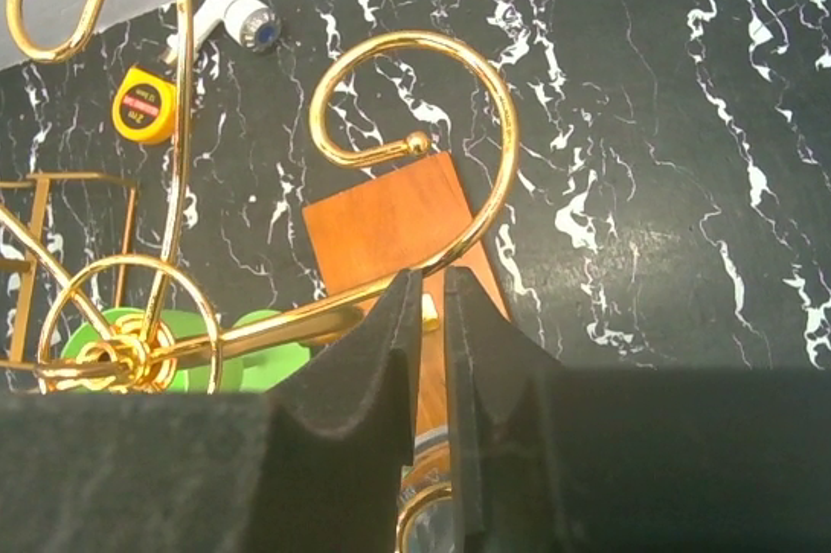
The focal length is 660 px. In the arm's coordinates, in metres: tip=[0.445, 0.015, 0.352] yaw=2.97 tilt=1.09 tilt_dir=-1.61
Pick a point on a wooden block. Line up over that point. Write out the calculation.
Wooden block: pixel (383, 224)
Where the gripper would land: (548, 310)
Error right in the image ≈ -0.115 m
Error up in the image ≈ 0.063 m
Image right, in the arm's axes = (cos(yaw), sin(yaw)) = (cos(2.97), sin(2.97)) = (-0.985, 0.171)
Image up, in the arm's axes = (-sin(yaw), cos(yaw)) = (-0.171, -0.985)
Move = error right × image right + error up × image up = -0.115 × (-0.985, 0.171) + 0.063 × (-0.171, -0.985) = (0.103, -0.082) m
Target = tip + move = (0.445, 0.015) + (0.103, -0.082) = (0.548, -0.067) m
Length of the move = √(0.103² + (-0.082)²) = 0.132 m
Already lined up (within 0.02 m)? 0.132 ≥ 0.02, so no
